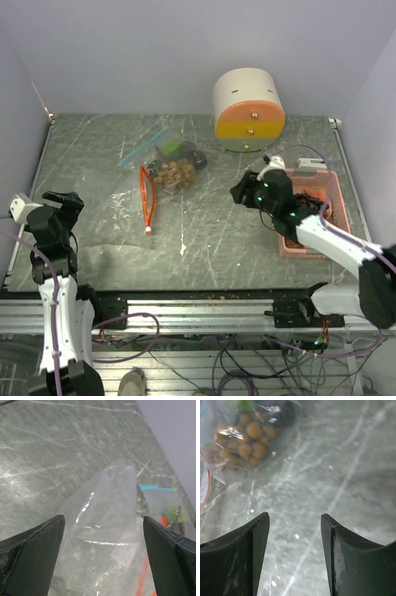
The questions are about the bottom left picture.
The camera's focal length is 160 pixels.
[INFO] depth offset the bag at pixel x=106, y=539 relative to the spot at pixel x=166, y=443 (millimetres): -223
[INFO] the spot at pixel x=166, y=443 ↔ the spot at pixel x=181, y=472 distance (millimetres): 135
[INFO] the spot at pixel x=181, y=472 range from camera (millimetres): 604
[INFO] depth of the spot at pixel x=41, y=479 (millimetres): 280
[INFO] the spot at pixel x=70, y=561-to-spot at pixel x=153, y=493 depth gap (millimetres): 203
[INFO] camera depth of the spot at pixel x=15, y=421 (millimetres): 272
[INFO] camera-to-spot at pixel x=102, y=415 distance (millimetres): 409
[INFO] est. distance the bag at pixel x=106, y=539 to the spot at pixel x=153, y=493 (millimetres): 235
